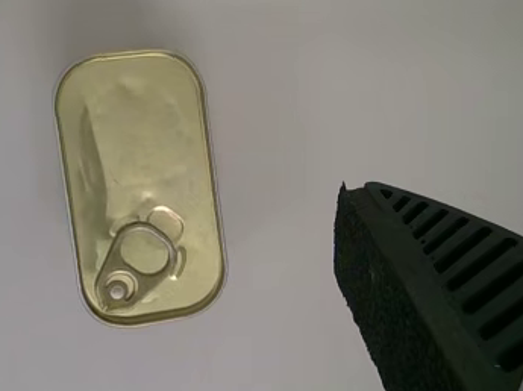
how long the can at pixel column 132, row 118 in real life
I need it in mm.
The longest visible dimension of the can at pixel column 132, row 118 is 99 millimeters.
